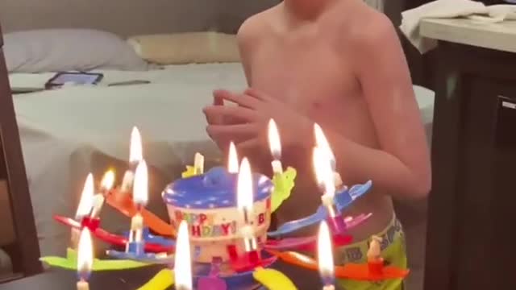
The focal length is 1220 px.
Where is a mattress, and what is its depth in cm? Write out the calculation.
Location: (106, 134)
Opposite edges: (26, 163), (432, 93)
Apparent size = √((432 - 26)² + (163 - 93)²) = 412 px
True size ≈ 136.5 cm
Depth = focal length × true size / apparent size = 1220 × 136.5 / 412 = 404.2 cm
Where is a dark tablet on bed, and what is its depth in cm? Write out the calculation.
Location: (73, 79)
Opposite edges: (47, 81), (103, 76)
Apparent size = √((103 - 47)² + (81 - 76)²) = 56 px
True size ≈ 23.1 cm
Depth = focal length × true size / apparent size = 1220 × 23.1 / 56 = 503.2 cm
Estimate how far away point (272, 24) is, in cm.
283.8
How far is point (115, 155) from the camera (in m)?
3.803
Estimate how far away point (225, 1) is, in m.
6.297
